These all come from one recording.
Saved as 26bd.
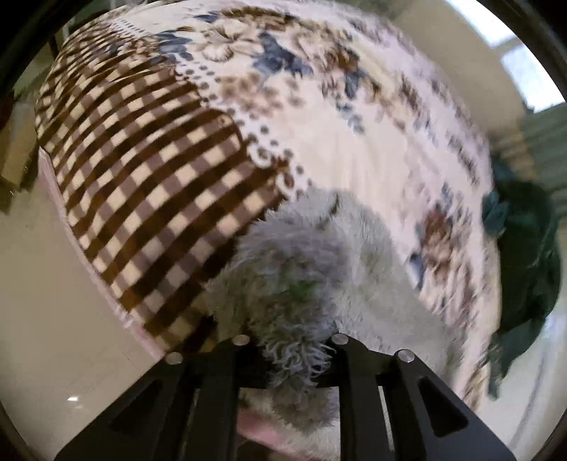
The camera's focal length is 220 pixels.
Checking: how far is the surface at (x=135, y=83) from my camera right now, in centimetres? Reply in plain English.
17.3 cm, roughly.
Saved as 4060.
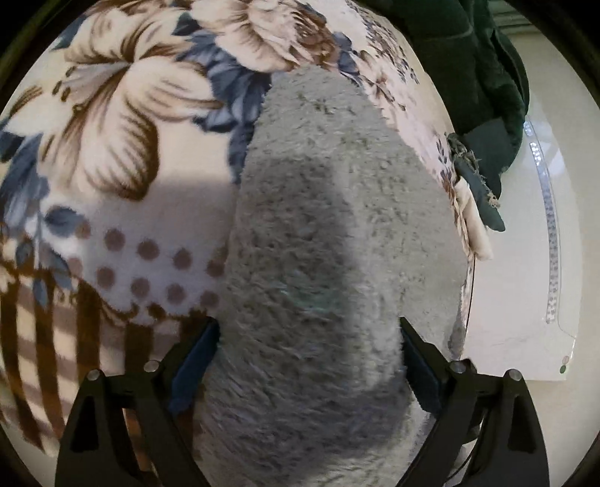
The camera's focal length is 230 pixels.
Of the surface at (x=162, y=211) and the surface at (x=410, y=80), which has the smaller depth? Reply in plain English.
That's the surface at (x=162, y=211).
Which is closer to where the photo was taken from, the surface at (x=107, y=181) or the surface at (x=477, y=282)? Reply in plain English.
The nearer one is the surface at (x=107, y=181).
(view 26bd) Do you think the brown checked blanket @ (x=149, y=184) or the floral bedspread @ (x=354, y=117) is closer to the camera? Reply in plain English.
The brown checked blanket, I think.
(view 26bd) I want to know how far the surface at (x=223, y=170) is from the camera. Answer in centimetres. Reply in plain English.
20.7 cm from the camera.
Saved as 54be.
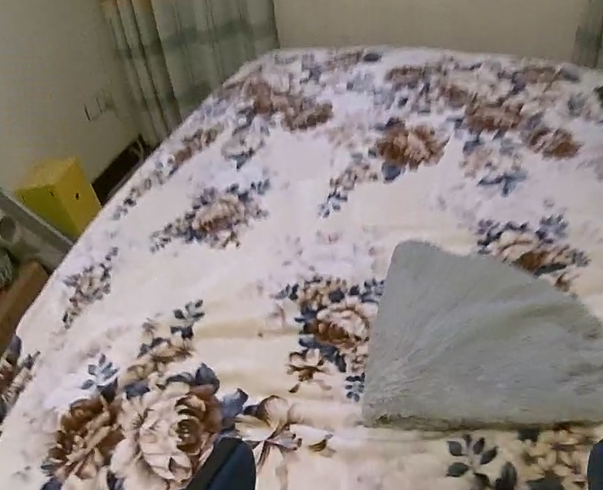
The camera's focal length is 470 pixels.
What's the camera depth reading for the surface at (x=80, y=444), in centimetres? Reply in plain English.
The surface at (x=80, y=444) sits about 60.5 cm away.
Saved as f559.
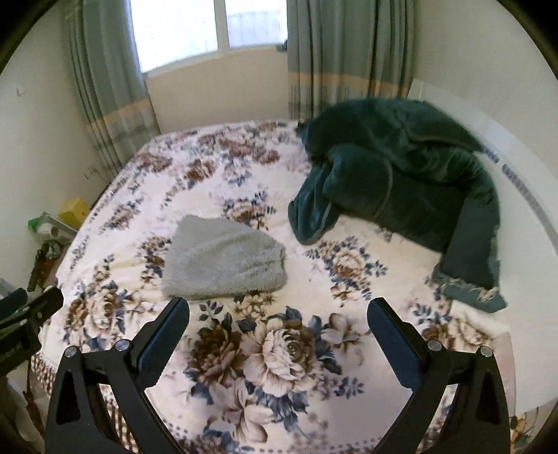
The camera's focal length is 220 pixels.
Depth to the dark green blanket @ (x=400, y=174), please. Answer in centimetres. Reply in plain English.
54.4 cm, roughly.
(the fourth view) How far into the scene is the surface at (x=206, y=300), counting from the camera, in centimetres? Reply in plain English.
Depth: 50.0 cm.
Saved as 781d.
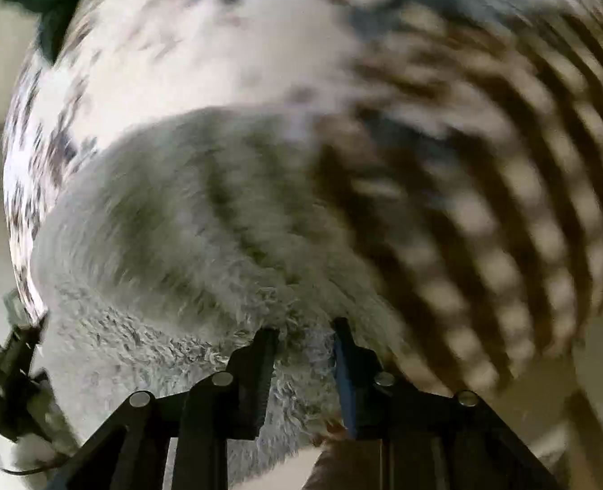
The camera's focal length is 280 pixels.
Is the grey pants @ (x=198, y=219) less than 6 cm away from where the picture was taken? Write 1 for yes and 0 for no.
0
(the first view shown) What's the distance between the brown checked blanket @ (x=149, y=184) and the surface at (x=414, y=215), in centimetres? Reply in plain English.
Best guess: 38.5 cm.
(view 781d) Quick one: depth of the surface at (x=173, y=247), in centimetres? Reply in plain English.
I'd estimate 10.6 cm.
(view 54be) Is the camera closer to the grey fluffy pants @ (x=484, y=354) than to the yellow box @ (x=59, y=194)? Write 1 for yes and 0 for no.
1
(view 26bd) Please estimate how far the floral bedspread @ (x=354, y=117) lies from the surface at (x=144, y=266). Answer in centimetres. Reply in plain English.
Best guess: 36.7 cm.
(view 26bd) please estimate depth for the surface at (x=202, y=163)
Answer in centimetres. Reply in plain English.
About 19.9 cm.
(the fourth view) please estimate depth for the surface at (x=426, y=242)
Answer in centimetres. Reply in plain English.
Roughly 56.2 cm from the viewpoint.
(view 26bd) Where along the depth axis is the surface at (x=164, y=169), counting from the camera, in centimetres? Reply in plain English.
About 18.3 cm from the camera.
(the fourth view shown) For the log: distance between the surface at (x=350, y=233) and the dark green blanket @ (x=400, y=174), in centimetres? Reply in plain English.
Around 24.1 cm, point to point.
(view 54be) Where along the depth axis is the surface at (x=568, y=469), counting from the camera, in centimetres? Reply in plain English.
42.4 cm.
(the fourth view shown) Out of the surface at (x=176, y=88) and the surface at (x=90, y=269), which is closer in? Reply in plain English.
The surface at (x=90, y=269) is the nearer one.
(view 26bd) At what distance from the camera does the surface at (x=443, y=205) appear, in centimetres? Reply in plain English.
38.8 cm.
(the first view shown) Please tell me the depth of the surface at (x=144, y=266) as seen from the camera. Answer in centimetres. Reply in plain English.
The depth is 16.4 cm.
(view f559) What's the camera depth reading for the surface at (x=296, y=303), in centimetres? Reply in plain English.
Looks like 49.3 cm.
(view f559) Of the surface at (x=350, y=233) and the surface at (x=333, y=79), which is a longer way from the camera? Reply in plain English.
Looks like the surface at (x=333, y=79).
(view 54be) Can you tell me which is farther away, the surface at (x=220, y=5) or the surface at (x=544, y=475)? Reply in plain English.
The surface at (x=220, y=5) lies farther out.
